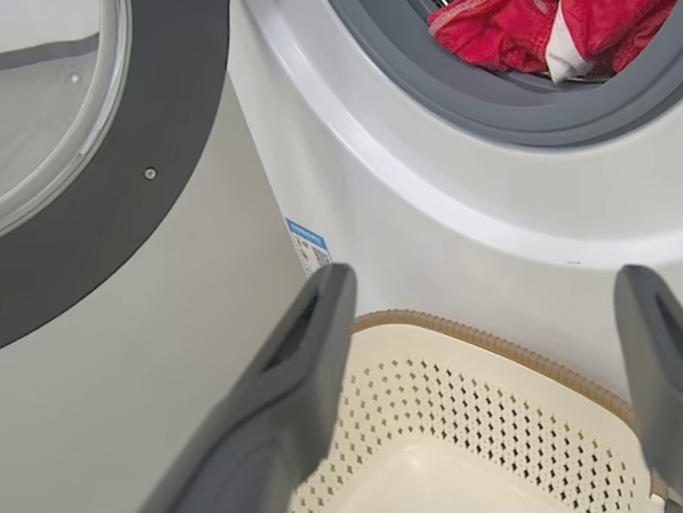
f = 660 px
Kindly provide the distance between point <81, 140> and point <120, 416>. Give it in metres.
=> The real-world distance between point <81, 140> and point <120, 416> is approximately 0.386 meters.
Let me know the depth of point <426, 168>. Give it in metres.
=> The z-distance from the camera to point <426, 168> is 0.522 meters.
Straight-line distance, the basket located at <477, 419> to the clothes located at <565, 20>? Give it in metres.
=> The vector from the basket located at <477, 419> to the clothes located at <565, 20> has a length of 0.347 meters.
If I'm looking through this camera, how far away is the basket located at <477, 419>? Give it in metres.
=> The scene depth at the basket located at <477, 419> is 0.580 meters.
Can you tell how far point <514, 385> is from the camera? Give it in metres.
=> Point <514, 385> appears at a camera distance of 0.522 meters.
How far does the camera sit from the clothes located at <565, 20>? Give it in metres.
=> Looking through the camera, the clothes located at <565, 20> are about 0.419 meters away.
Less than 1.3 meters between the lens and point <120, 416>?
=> yes
